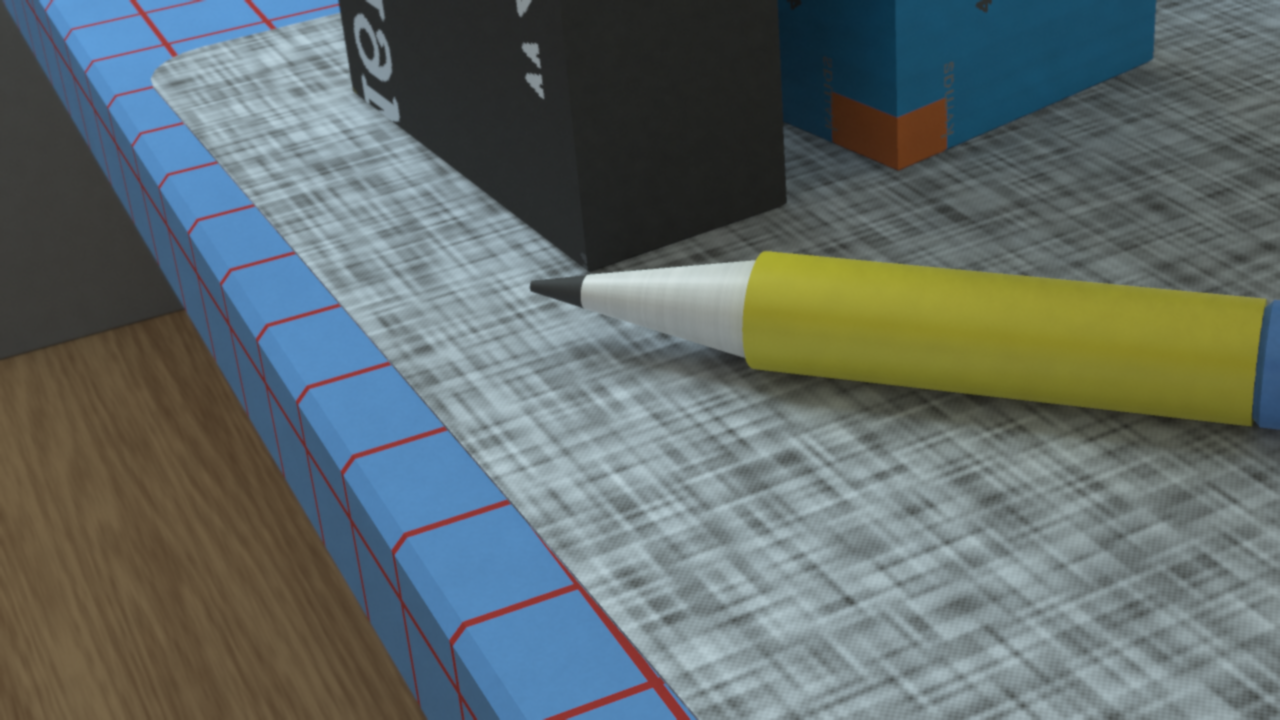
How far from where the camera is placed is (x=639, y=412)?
0.932ft

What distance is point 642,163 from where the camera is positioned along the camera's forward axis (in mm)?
316

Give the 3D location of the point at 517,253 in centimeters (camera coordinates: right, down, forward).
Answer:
(-2.0, -1.7, 32.8)

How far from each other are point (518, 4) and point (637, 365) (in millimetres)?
59

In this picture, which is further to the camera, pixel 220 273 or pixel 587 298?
pixel 220 273

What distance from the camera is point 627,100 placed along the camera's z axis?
1.017ft

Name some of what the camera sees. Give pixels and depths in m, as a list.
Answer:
- marker (964,331): 0.271 m

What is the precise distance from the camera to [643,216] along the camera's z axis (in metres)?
0.321

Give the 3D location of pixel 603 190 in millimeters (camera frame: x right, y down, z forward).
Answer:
(-6, -26, 315)

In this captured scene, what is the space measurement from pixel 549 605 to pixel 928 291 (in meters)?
0.068

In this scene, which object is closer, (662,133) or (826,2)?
(662,133)

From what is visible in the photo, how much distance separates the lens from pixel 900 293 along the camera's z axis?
0.275 meters

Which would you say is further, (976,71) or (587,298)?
(976,71)

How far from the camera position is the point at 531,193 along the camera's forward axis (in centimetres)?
32.9

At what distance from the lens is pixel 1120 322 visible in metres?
0.265

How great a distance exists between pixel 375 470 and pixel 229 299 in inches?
2.55

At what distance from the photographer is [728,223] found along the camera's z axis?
330 mm

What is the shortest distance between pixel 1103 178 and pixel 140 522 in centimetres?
142.9
